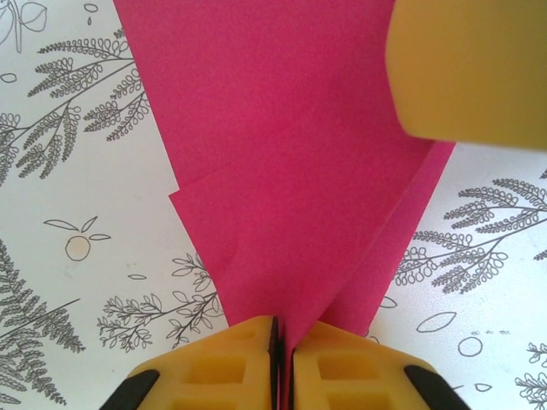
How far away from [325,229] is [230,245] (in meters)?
0.028

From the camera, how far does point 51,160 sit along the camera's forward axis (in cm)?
10.6

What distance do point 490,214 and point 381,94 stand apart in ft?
0.145

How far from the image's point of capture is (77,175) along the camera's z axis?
10.5 centimetres

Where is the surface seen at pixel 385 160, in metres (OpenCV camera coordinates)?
(0.030, -0.012, 0.089)

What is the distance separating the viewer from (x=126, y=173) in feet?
0.339

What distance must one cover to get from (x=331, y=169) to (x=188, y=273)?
5.2cm

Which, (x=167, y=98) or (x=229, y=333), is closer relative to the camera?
(x=229, y=333)

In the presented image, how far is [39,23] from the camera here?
0.105 metres

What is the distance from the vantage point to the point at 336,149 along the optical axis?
0.300 feet

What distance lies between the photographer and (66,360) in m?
0.108

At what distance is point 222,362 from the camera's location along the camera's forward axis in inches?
2.80

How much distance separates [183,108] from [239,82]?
0.018 m

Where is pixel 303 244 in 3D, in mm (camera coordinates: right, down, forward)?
(8, 11, 94)

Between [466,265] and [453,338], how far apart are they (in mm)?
21

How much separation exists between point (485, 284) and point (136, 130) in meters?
0.109

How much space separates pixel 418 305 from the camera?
0.094 meters

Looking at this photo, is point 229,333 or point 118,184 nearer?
point 229,333

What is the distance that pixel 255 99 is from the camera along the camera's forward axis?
0.096 meters

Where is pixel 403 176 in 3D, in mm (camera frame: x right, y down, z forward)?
(34, -7, 89)
